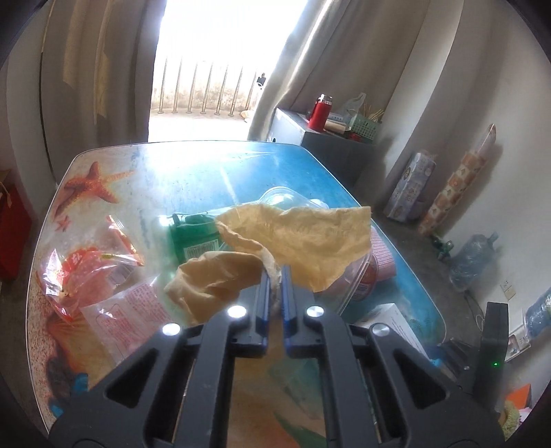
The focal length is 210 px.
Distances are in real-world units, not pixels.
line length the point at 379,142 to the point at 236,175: 49.6 in.
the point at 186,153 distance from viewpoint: 15.3 in.
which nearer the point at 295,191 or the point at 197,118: The point at 295,191.
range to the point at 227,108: 75.7 in.
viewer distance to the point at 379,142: 49.8 in.
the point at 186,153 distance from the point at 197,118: 67.3 in.
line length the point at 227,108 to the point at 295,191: 76.8 in.
